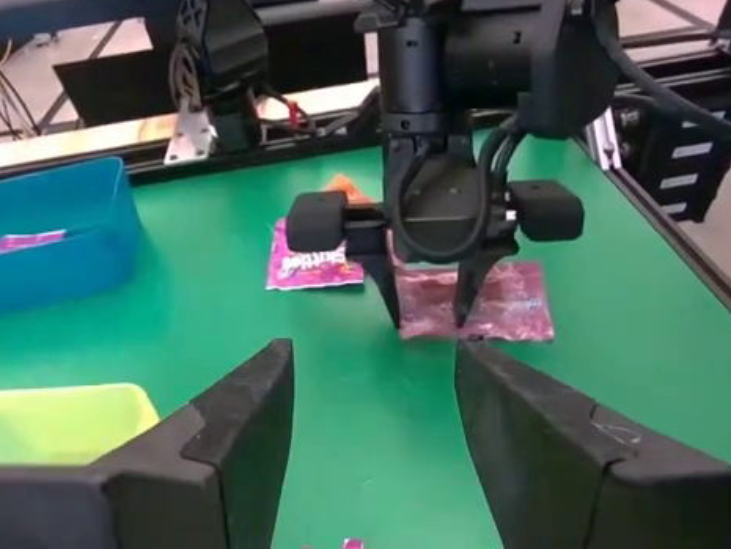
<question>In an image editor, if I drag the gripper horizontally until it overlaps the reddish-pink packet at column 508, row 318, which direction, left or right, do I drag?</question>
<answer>right</answer>
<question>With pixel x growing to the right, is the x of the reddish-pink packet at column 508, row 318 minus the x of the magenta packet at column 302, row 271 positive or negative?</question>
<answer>positive</answer>
